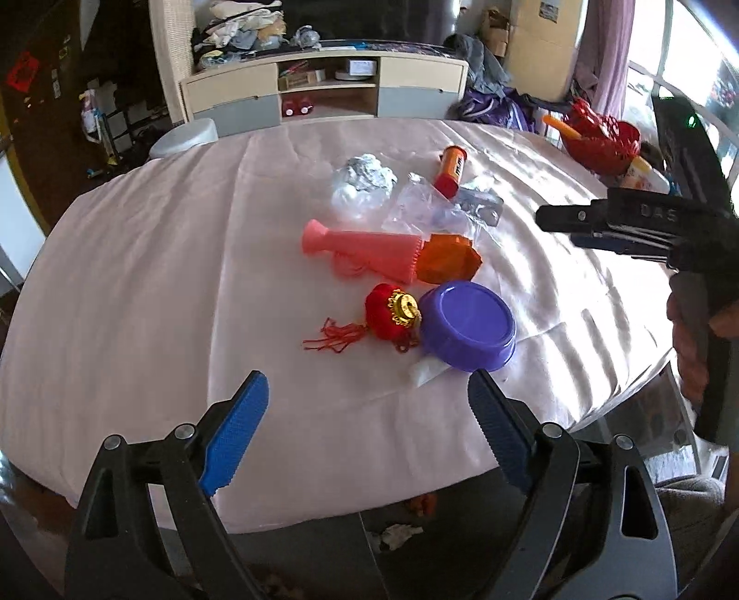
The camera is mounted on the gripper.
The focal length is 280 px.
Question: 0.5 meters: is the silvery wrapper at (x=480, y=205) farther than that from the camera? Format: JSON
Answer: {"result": false}

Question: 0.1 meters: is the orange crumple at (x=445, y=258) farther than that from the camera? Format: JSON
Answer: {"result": true}

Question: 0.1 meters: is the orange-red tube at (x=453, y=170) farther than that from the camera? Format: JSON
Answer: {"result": true}

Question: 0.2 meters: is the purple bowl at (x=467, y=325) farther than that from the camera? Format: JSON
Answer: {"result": false}

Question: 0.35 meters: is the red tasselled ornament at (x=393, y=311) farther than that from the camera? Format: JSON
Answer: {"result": false}

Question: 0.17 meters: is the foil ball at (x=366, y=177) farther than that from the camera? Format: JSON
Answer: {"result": true}

